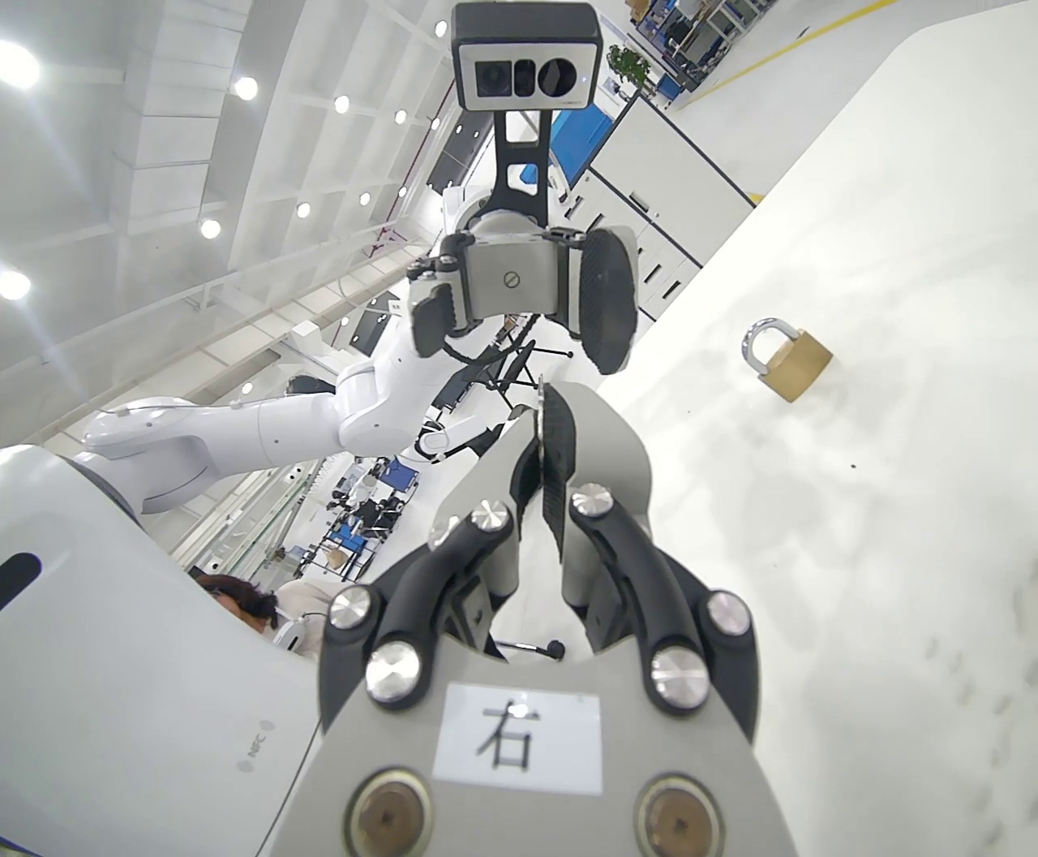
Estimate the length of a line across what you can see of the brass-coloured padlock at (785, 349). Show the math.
Actual size ≈ 4.3 cm
Endpoints: (759, 380), (802, 330)
Apparent size = √((802 - 759)² + (380 - 330)²) = 66 px
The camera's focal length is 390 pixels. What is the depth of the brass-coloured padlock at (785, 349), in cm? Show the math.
Distance from the camera = focal length · actual size / apparent size = 390 · 4.3 / 66 = 25.4 cm
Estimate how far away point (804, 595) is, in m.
0.198
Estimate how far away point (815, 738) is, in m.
0.157
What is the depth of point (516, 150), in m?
0.227
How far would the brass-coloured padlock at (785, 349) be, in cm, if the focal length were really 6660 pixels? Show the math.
Distance from the camera = focal length · actual size / apparent size = 6660 · 4.3 / 66 = 433.9 cm
